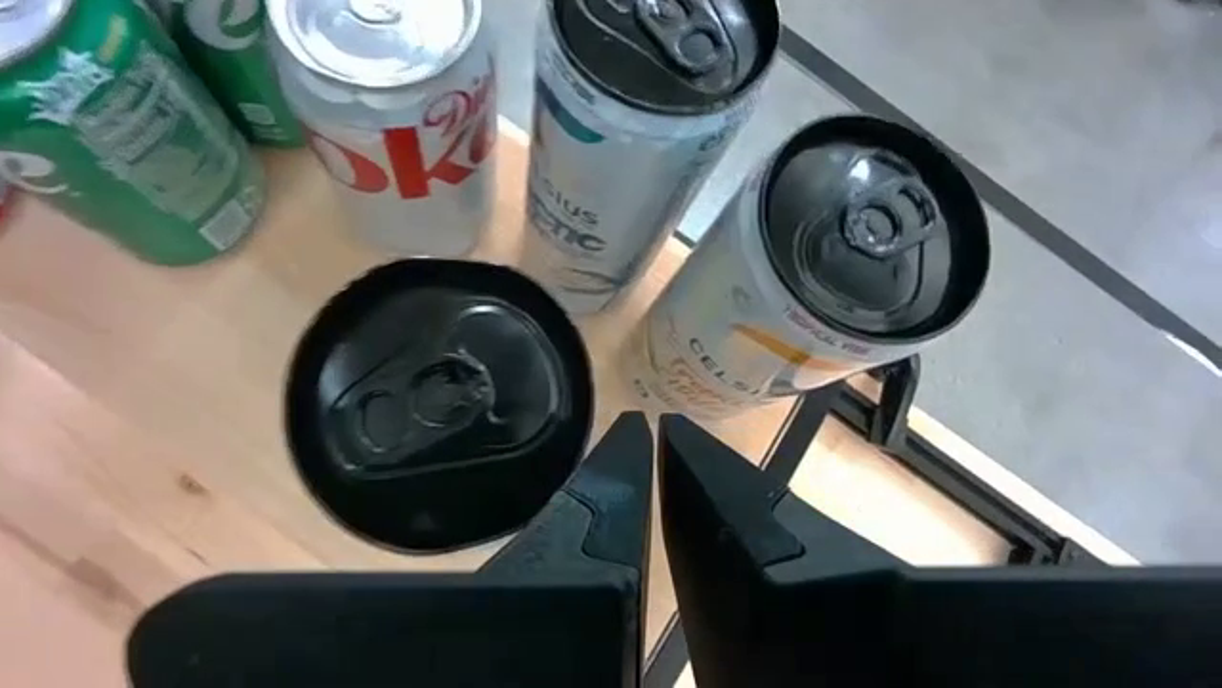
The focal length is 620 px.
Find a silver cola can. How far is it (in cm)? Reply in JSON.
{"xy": [382, 86], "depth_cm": 16.1}
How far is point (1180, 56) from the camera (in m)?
1.748
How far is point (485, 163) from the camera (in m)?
0.221
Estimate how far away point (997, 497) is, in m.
0.434
